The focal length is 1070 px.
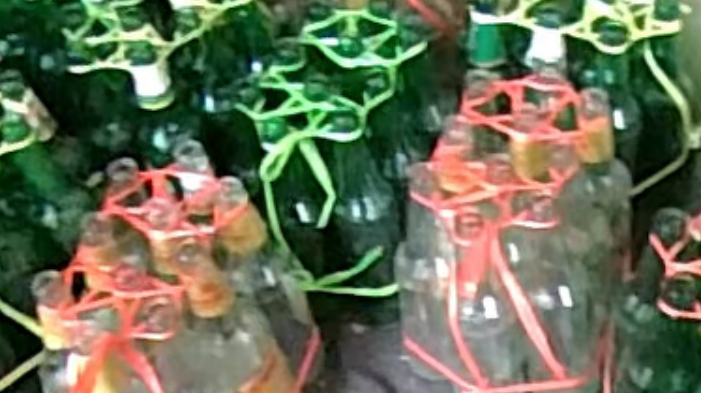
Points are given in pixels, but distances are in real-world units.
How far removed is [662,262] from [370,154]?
31.8 centimetres

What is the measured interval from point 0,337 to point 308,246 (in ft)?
1.020

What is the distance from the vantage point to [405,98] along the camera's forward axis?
1127 mm

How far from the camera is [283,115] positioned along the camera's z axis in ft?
3.389

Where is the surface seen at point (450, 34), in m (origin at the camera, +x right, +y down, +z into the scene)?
(0.119, -0.192, 1.264)

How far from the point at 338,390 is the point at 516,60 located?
405 mm

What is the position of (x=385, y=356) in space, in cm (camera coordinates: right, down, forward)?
(3.7, 17.1, 113.5)

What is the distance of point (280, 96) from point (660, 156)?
1.360 feet

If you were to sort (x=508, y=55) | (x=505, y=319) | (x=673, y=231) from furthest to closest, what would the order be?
(x=508, y=55)
(x=505, y=319)
(x=673, y=231)

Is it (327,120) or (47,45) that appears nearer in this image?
(327,120)

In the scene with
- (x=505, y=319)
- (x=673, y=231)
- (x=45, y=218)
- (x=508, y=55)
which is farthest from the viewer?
(x=508, y=55)

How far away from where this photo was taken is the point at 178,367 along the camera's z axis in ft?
3.072

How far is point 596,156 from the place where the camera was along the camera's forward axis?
0.999 metres

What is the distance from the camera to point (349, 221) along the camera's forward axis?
42.22 inches

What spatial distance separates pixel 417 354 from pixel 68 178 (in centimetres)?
39.1

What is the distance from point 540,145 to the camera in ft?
3.258

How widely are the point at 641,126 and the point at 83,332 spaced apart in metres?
0.610

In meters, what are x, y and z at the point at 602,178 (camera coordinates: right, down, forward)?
(0.242, -0.017, 1.017)

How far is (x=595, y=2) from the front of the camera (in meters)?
1.093

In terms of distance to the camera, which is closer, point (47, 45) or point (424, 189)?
point (424, 189)

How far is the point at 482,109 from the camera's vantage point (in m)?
1.033

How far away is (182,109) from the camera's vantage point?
1.148 metres

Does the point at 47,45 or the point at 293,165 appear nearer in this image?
the point at 293,165
